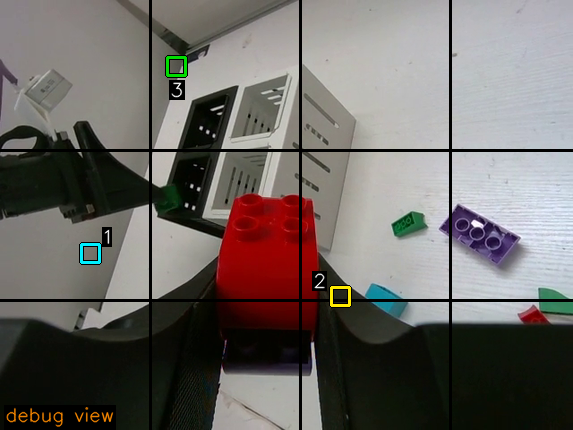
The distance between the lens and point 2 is 96 millimetres.
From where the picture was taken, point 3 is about 1002 millimetres away.
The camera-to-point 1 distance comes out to 868 millimetres.
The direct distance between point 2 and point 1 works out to 924 millimetres.
